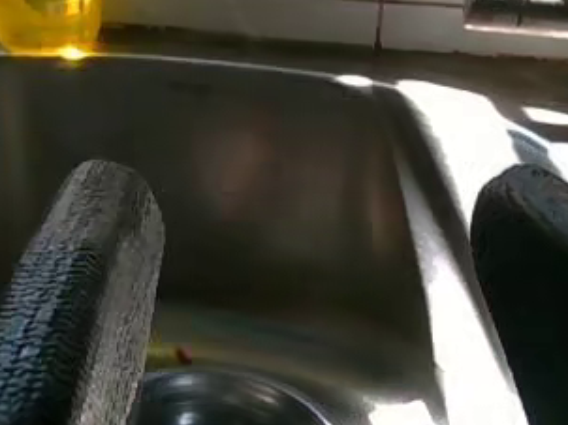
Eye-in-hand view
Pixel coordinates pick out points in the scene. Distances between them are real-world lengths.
1. Checking: how far is point x=134, y=388 from point x=110, y=2?
around 47.5 cm
2. How far does the camera sit from point x=452, y=151?
around 43.4 cm
3. Estimate depth: point x=85, y=89.
around 47.8 cm
4. Could you work out the distance between point x=183, y=29 and point x=441, y=217?
around 22.0 cm
5. Work out how far point x=134, y=388 is from the camera's viewpoint.
around 8.6 cm
6. quick q: point x=183, y=29 farther from cam than point x=441, y=217?
yes
7. Based on this photo, what's the distance between point x=452, y=151 and point x=74, y=61?
around 24.0 cm
